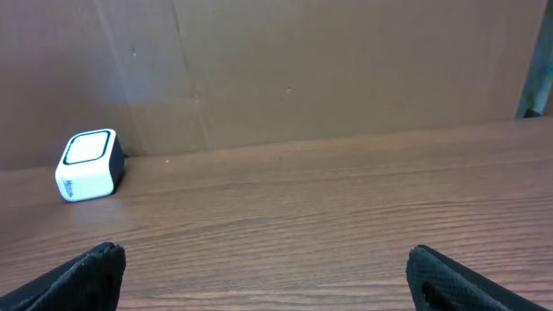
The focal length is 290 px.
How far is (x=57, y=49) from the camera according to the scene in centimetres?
55.7

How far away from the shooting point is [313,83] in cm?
59.8

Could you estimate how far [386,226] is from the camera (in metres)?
0.371

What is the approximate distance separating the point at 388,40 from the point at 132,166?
0.587 meters

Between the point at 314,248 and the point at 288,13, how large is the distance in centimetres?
42.4

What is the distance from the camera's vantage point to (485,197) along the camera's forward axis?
401 mm

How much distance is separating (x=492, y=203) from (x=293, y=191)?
27.3cm

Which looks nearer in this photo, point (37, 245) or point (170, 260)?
point (170, 260)

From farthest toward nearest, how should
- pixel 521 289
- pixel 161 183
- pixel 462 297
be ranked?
pixel 161 183
pixel 521 289
pixel 462 297

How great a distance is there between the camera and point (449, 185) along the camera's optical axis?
0.436 meters

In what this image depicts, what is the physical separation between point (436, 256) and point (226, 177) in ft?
1.547

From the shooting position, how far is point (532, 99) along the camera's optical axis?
0.624m

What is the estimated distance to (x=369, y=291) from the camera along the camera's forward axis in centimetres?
28.9

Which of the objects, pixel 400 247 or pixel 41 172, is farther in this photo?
pixel 41 172

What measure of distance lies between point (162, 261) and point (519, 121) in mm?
731

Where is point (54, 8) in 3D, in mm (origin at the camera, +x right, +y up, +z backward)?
(-412, 273, -524)

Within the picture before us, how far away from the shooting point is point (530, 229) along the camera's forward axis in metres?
0.343

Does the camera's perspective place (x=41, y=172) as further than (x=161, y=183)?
Yes

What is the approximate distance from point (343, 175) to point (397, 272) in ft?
0.680

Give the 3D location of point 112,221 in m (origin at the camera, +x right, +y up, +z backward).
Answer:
(-0.255, -0.102, -0.443)

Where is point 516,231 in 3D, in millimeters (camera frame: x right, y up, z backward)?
(279, -89, -340)

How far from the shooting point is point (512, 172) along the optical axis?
45.1cm

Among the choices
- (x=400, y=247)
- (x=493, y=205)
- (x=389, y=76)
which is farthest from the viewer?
(x=389, y=76)
